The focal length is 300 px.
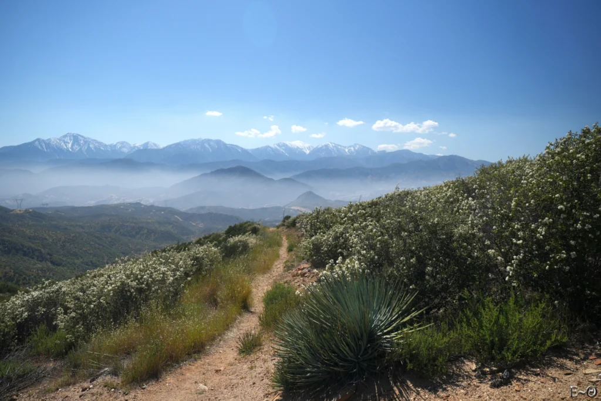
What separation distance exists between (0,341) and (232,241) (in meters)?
11.2

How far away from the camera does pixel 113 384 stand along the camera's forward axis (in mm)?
5113

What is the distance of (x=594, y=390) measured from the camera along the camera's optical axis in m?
2.94

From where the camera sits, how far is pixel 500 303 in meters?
4.39

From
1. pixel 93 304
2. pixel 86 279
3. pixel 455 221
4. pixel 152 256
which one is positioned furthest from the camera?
pixel 152 256

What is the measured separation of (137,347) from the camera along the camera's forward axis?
595 cm

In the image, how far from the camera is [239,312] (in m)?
8.19

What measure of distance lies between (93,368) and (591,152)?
30.0ft

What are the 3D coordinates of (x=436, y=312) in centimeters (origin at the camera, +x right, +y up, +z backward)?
(217, -178, -487)

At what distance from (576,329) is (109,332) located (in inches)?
325

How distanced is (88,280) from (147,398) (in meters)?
6.63

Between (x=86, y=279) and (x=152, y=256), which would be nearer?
(x=86, y=279)

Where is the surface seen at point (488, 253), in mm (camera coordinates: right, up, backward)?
(3224, -905, -5223)

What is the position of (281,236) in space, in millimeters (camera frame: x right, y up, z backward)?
(-1375, -2623, -21969)

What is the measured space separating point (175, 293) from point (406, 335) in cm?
699

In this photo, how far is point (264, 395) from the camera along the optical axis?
4469 millimetres

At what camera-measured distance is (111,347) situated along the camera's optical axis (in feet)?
19.7

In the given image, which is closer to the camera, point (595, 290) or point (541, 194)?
point (595, 290)

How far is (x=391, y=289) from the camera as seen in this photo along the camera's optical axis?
4691 mm

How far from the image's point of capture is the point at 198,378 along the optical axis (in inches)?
212

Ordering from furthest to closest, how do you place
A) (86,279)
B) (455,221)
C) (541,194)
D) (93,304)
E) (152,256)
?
1. (152,256)
2. (86,279)
3. (93,304)
4. (455,221)
5. (541,194)

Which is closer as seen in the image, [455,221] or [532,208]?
[532,208]

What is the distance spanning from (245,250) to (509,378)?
46.4 ft
